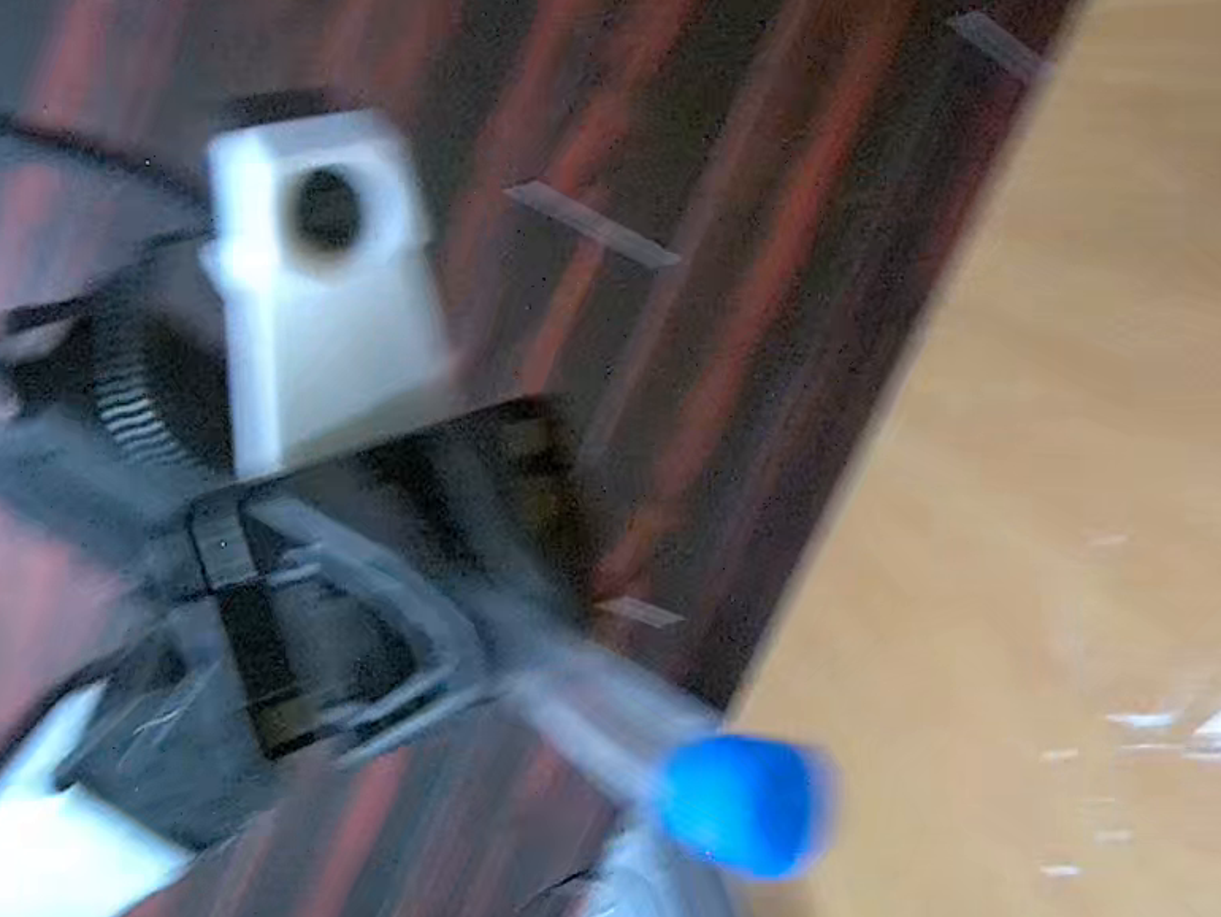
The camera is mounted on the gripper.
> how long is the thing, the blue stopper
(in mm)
about 23 millimetres
